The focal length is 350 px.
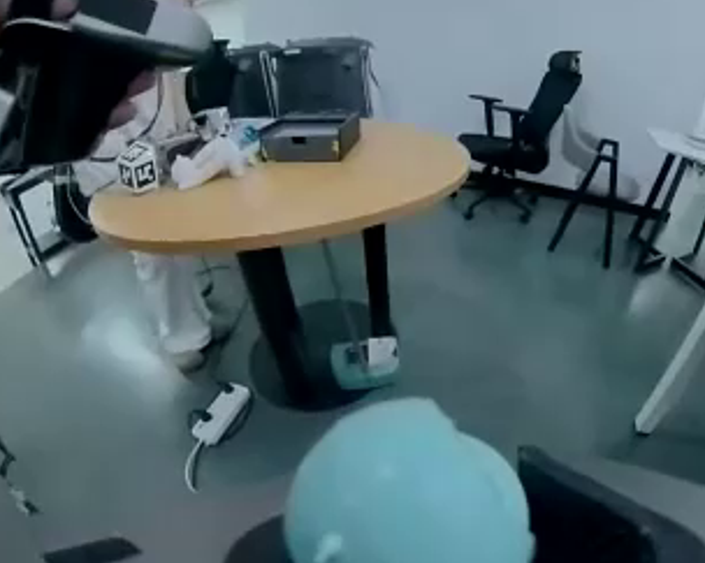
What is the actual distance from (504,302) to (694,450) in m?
0.978

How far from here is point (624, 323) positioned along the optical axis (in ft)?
4.021

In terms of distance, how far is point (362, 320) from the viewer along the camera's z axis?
4.825 ft

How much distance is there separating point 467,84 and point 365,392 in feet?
7.250

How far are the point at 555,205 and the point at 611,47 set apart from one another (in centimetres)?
119.5

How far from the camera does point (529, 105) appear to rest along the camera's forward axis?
2.071 meters

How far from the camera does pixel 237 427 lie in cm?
114.8

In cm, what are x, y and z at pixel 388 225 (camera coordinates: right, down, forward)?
(20.5, -33.3, 211.1)

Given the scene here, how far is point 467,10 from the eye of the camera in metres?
1.973

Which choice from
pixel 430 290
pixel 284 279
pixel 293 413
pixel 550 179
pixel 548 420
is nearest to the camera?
pixel 548 420

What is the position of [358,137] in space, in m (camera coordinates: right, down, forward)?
(0.001, -0.407, 0.986)

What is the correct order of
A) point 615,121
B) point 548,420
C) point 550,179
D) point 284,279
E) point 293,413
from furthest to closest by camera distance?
point 550,179, point 615,121, point 284,279, point 293,413, point 548,420

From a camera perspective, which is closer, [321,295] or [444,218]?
[321,295]

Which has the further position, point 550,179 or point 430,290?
point 550,179

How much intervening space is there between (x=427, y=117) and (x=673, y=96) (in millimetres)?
1818

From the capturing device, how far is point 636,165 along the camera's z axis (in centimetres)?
187.1

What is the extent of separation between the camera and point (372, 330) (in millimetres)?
1371

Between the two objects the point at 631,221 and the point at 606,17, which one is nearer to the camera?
the point at 606,17

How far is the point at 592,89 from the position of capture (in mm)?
1789

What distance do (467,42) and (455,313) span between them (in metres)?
1.959

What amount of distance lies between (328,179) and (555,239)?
1.474 m

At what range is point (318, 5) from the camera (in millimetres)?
2489

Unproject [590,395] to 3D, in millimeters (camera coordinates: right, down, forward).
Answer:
(803, 420, 1002)
